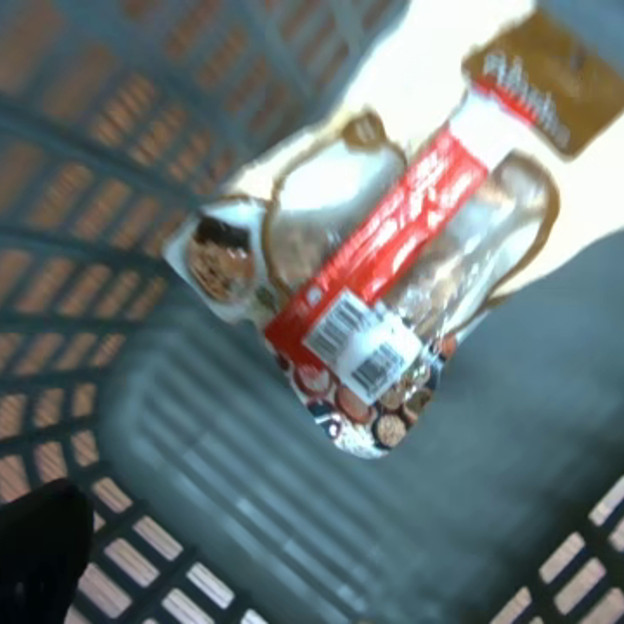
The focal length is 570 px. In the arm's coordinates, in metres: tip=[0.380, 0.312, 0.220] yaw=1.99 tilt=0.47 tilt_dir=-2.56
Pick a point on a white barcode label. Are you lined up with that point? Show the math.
White barcode label: at (363, 340)
Going straight down, the gripper lands at: (404, 389)
Error right in the image ≈ -0.018 m
Error up in the image ≈ 0.022 m
Image right, in the arm's axes = (cos(yaw), sin(yaw)) = (cos(1.99), sin(1.99)) = (-0.407, 0.913)
Image up, in the arm's axes = (-sin(yaw), cos(yaw)) = (-0.913, -0.407)
Move = error right * image right + error up * image up = -0.018 * (-0.407, 0.913) + 0.022 * (-0.913, -0.407) = (-0.013, -0.025) m
Target = tip + move = (0.380, 0.312) + (-0.013, -0.025) = (0.367, 0.287) m
Length of the move = sqrt((-0.013)^2 + (-0.025)^2) = 0.028 m
Lined up (within 0.02 m)? 0.028 >= 0.02, so no
